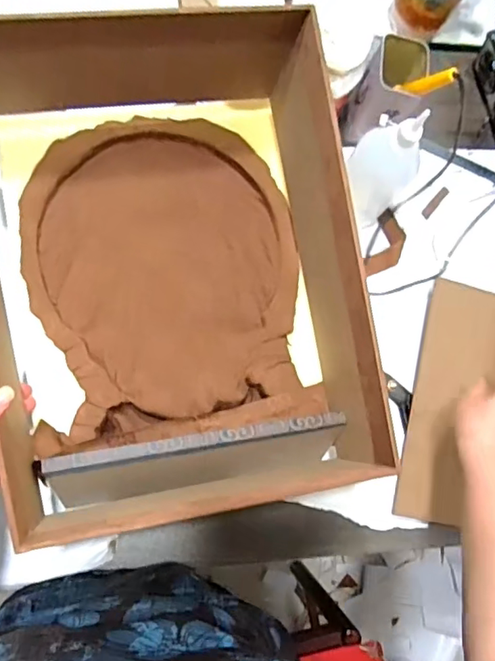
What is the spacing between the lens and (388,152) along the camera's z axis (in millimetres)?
647

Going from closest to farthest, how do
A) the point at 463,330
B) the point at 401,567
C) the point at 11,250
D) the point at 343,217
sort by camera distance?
the point at 343,217 → the point at 11,250 → the point at 463,330 → the point at 401,567

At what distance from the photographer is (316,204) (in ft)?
1.912

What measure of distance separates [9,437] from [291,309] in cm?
33.7

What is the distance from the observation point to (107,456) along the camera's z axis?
52.1 cm

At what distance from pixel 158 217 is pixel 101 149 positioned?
0.322 ft

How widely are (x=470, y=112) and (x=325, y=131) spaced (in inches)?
17.95

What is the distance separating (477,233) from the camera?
80.4cm

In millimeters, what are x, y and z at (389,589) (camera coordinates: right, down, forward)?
(371, 680, 1357)

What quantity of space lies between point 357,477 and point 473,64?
664mm

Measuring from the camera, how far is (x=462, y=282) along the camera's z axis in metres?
0.751

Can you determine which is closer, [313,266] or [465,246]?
[313,266]

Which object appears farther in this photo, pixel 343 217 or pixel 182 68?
pixel 182 68

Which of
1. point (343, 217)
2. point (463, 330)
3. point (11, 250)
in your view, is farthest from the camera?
point (463, 330)

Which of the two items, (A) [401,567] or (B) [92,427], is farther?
(A) [401,567]

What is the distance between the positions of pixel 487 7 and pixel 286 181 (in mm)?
473

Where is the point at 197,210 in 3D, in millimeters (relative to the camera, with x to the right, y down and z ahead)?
(-60, -138, 660)

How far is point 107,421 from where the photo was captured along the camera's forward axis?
0.584 meters

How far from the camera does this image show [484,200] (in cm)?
82.5

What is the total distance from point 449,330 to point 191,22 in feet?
1.574

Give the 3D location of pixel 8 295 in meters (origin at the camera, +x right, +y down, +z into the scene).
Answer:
(-0.255, -0.035, 0.572)

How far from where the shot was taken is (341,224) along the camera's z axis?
1.724 feet

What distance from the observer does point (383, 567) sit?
137.4 centimetres
